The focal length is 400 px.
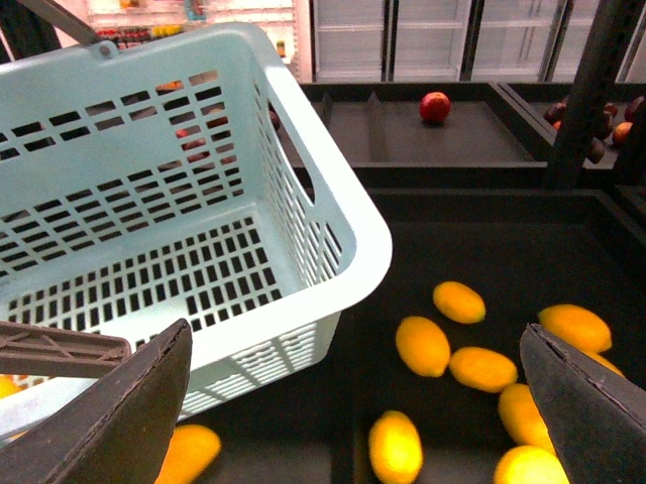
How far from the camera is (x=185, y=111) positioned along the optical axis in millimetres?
362

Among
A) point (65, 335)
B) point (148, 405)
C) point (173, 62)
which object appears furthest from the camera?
point (173, 62)

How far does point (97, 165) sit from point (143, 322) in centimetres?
15.5

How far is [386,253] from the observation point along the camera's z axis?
204mm

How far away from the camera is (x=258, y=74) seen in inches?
12.37

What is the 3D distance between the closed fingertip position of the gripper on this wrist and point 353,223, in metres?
0.12

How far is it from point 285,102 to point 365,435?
36.7cm

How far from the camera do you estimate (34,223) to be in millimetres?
396

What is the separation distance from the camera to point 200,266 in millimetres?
429

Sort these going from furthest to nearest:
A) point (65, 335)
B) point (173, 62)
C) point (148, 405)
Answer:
point (173, 62)
point (65, 335)
point (148, 405)

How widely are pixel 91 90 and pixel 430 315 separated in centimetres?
49.0

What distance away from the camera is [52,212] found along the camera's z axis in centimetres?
38.7

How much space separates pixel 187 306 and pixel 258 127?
0.19 metres

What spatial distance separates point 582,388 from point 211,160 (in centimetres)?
39.0

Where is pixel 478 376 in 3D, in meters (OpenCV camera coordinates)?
(0.190, 0.159, 0.490)

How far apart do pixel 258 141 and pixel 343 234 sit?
0.22m

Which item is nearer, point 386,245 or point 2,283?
point 386,245

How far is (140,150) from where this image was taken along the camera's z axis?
37.7 cm

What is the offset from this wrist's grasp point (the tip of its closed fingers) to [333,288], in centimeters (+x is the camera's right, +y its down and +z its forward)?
(-0.3, -0.2, 9.3)

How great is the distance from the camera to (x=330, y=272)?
289 millimetres

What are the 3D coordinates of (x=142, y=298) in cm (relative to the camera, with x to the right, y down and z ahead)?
(-18.4, 5.3, 40.8)

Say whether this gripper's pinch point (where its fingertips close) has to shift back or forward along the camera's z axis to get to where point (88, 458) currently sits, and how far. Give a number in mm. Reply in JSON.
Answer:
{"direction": "back", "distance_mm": 38}

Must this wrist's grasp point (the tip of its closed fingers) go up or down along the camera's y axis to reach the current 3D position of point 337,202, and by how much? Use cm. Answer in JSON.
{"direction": "up", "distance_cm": 4.8}

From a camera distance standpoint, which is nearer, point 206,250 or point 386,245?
point 386,245

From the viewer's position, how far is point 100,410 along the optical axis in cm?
6.8

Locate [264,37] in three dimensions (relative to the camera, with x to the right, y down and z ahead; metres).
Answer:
(-0.049, -0.175, 0.333)

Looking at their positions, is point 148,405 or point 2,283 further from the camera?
point 2,283
